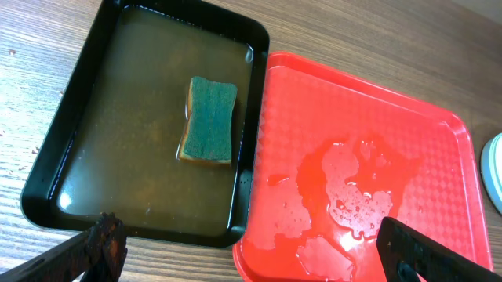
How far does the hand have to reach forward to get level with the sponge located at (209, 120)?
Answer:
7.3 inches.
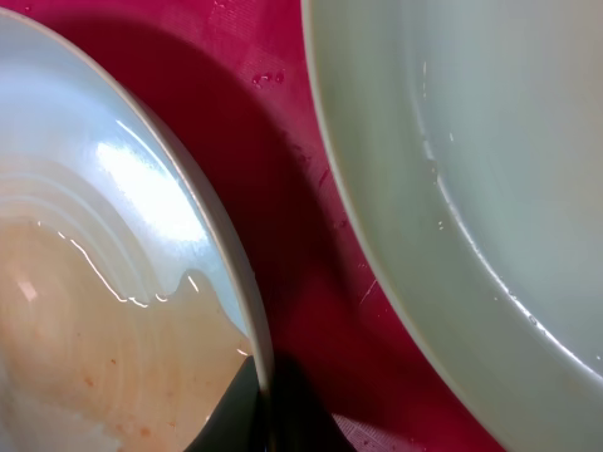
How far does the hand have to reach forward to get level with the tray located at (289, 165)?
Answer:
0.7 inches.
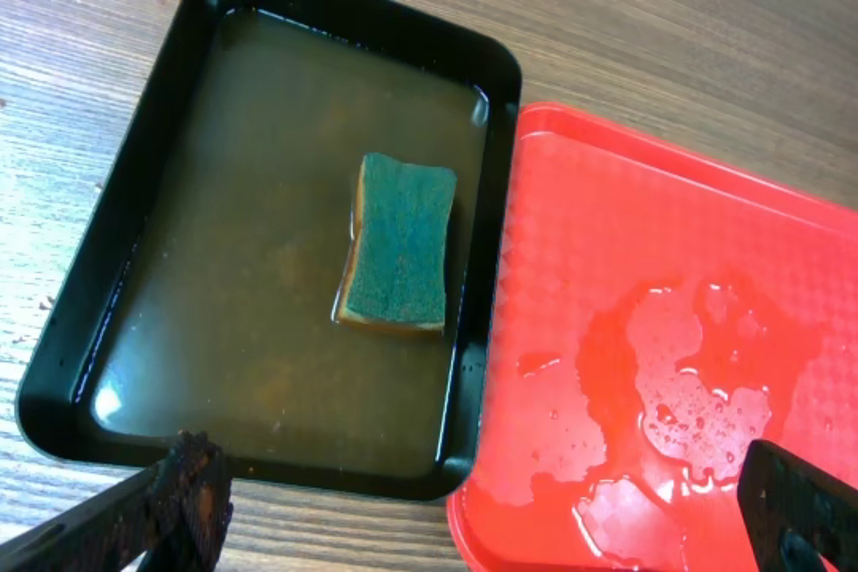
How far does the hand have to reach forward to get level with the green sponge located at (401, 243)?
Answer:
7.3 inches.
